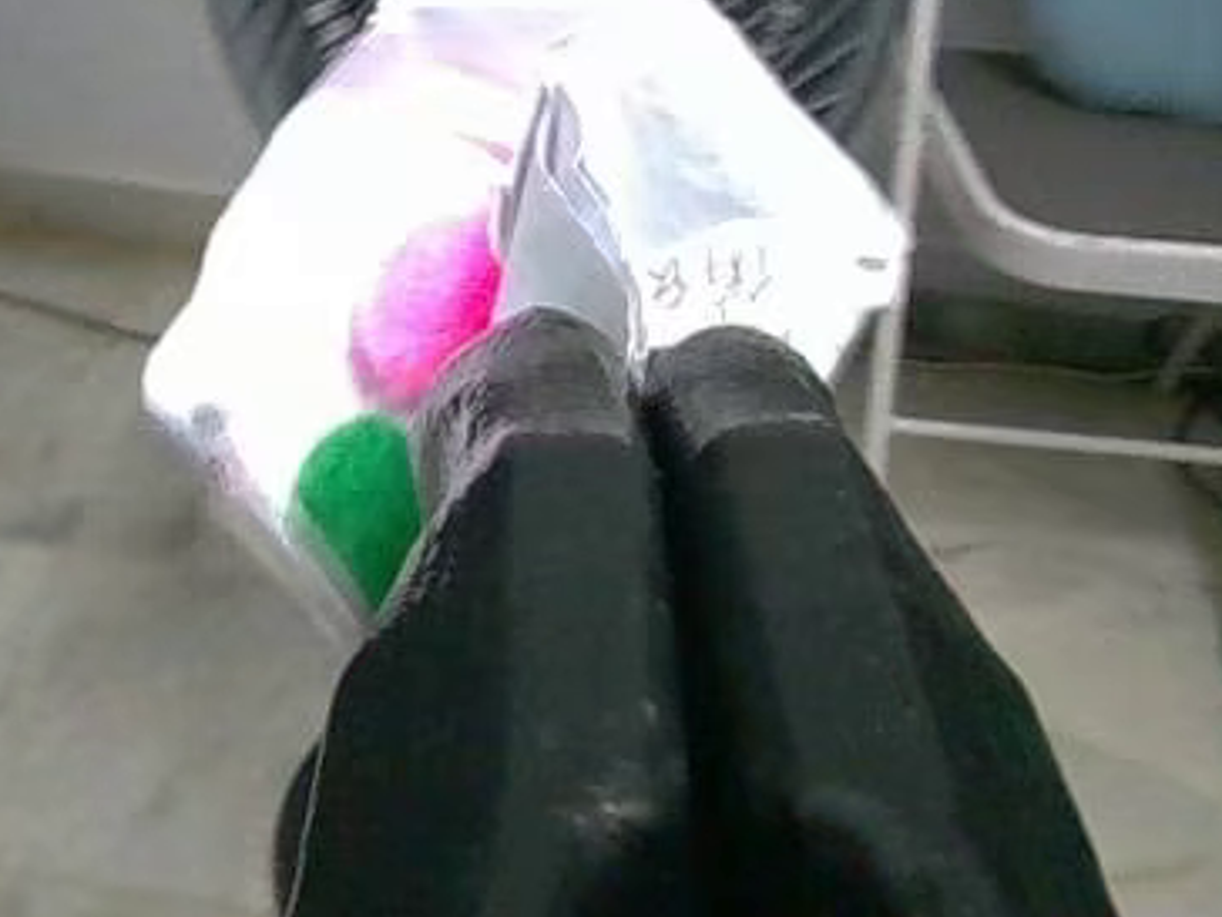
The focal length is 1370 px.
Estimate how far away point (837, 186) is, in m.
0.144
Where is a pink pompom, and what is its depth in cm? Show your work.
Location: (434, 293)
Edges: (358, 377), (488, 241)
Apparent size = √((488 − 358)² + (377 − 241)²) = 188 px
Real size ≈ 1.8 cm
Distance from the camera = focal length × real size ÷ apparent size = 1370 × 1.8 ÷ 188 = 13.1 cm
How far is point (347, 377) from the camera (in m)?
0.130
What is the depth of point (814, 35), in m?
0.499
